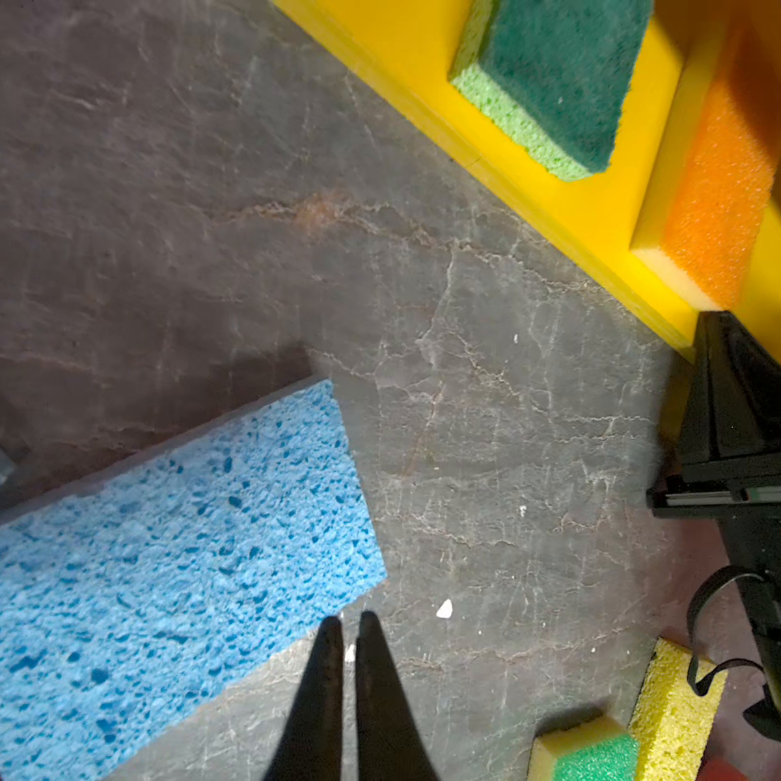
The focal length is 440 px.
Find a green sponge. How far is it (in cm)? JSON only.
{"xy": [547, 55], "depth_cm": 15.5}
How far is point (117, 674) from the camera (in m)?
0.12
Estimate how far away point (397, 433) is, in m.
0.18
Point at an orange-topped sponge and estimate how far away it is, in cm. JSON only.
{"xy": [708, 193], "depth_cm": 21.0}
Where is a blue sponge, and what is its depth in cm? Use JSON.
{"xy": [88, 619], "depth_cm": 12.0}
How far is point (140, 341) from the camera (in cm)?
13.3
